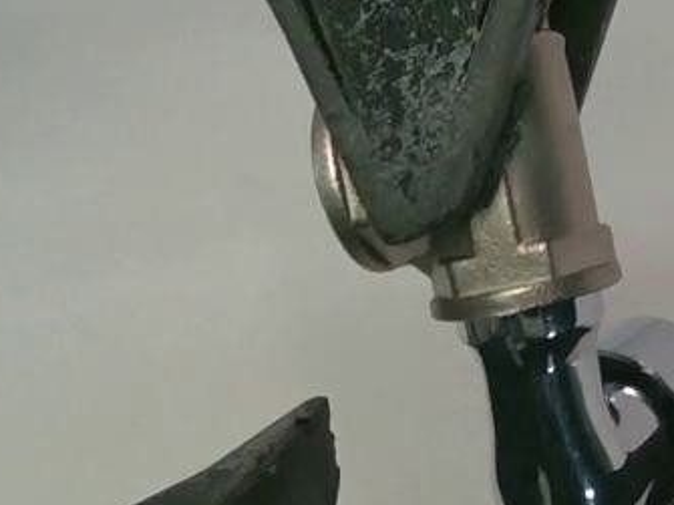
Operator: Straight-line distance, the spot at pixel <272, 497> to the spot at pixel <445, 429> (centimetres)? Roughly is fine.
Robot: 37 centimetres
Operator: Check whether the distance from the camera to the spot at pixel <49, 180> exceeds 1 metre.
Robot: no
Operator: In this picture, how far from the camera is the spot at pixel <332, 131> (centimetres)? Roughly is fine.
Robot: 10 centimetres
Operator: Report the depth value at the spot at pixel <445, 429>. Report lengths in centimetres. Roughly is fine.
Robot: 47 centimetres
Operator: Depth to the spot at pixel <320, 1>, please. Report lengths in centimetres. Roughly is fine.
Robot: 10 centimetres
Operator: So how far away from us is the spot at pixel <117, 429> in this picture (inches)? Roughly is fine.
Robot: 17 inches
